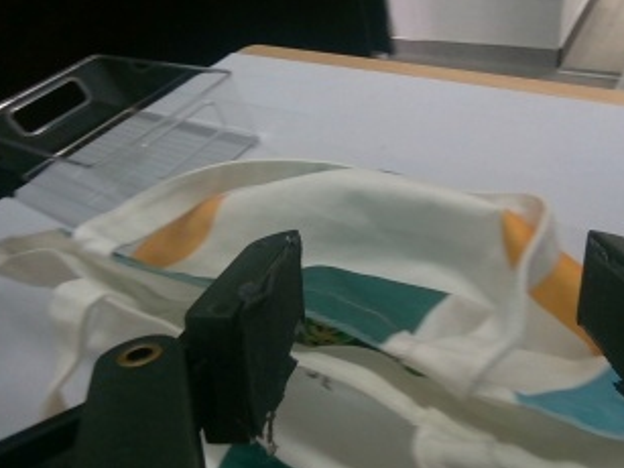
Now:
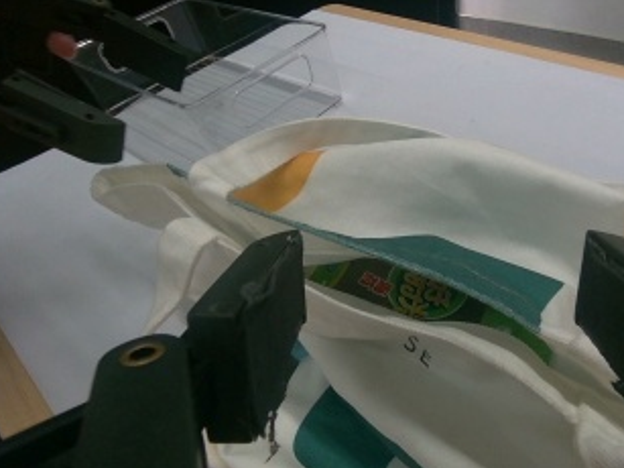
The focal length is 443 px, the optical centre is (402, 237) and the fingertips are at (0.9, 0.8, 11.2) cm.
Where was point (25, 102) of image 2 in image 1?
out of view
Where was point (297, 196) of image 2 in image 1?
[204, 241]
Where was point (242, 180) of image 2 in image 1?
[133, 235]
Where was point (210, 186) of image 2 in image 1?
[94, 247]
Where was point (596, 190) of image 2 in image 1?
[470, 202]
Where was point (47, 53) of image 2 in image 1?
out of view
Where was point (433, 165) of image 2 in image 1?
[327, 197]
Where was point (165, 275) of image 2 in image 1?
[59, 337]
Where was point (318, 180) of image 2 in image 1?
[222, 223]
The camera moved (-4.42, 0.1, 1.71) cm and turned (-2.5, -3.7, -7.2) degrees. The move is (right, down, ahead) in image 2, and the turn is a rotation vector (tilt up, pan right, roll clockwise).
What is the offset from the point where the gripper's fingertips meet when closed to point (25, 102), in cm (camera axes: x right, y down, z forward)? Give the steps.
Match in image 1: out of view, so can't triangulate
Depth by eye ≈ 17.3 cm
Right of the camera ≈ -14.9 cm
Down from the camera ≈ -5.3 cm
Offset = (right, down, depth) - fingertips = (-14.9, -5.3, 17.3) - (0.9, 0.8, 11.2) = (-15.8, -6.1, 6.1) cm
Would the fingertips close on that exact spot? no
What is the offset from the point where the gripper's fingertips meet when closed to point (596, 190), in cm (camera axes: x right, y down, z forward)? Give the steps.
Match in image 1: (470, 202)
Lens distortion: small
Corrected for the turn = (470, 202) rotated by (2.5, 3.7, 7.2) degrees = (505, 193)
Parallax in x = 505 - 596 = -91 px
Pixels from centre = 505 - 402 = 103 px
Depth = (focal length × move right - pixels from centre × move ahead) / parallax = (443 × (-4.42) - 103 × 1.71) / (-91) = (-1958.06 - 176.13) / (-91) = -2134.19 / (-91) = 23.5 cm
Right of the camera = (x - centre x) × depth / focal length = (596 - 402) × 23.5 / 443 = 10.3 cm
Down from the camera = (y - centre y) × depth / focal length = (190 - 237) × 23.5 / 443 = -2.5 cm
Offset = (right, down, depth) - fingertips = (10.3, -2.5, 23.5) - (0.9, 0.8, 11.2) = (9.4, -3.3, 12.3) cm
Would the fingertips close on that exact spot? no
